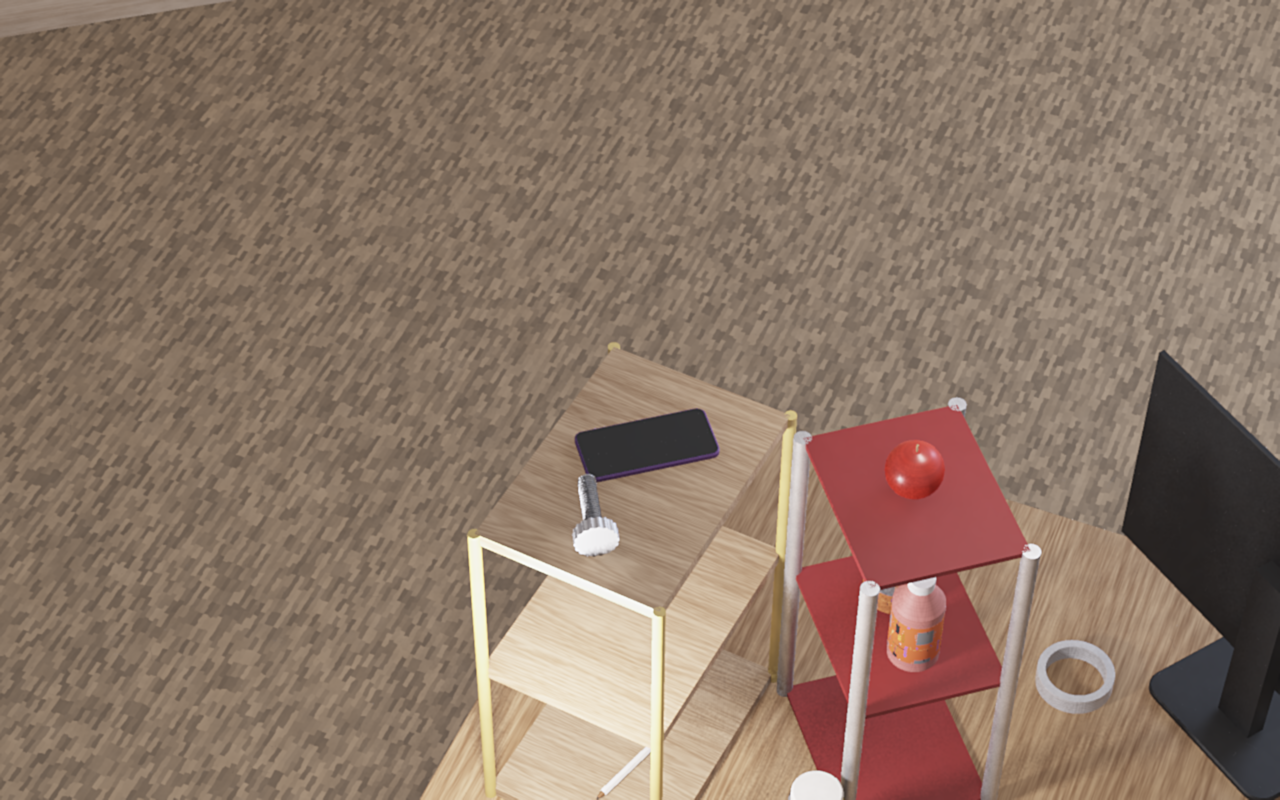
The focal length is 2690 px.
distance between the phone seen at (647, 445) and the bolt seen at (593, 525):
0.16 m.
the point at (625, 239) to the pencil seen at (624, 772) dist:
1.99 m.
the phone seen at (647, 445) range from camera:
2.95 m.
